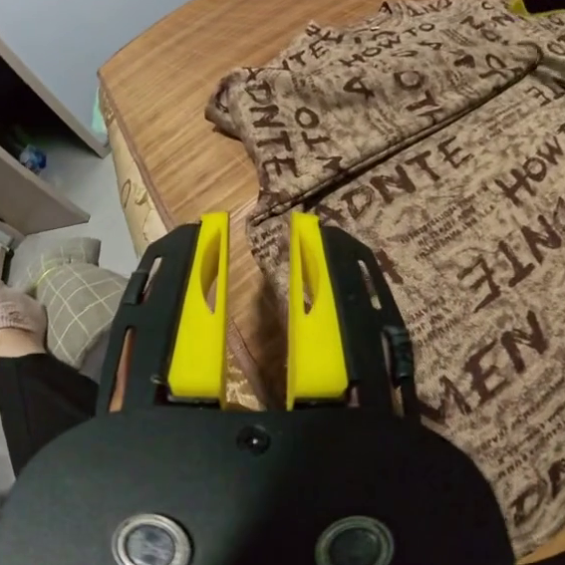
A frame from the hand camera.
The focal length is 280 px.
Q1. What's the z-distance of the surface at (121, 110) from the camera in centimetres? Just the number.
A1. 56.0

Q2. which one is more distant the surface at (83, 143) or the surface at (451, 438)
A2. surface at (83, 143)

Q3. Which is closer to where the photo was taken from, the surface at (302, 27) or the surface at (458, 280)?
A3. surface at (458, 280)

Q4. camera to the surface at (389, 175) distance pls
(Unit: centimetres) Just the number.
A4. 27.9

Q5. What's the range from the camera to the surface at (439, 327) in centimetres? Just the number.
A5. 21.9

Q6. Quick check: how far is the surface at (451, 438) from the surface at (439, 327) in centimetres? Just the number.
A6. 9.5

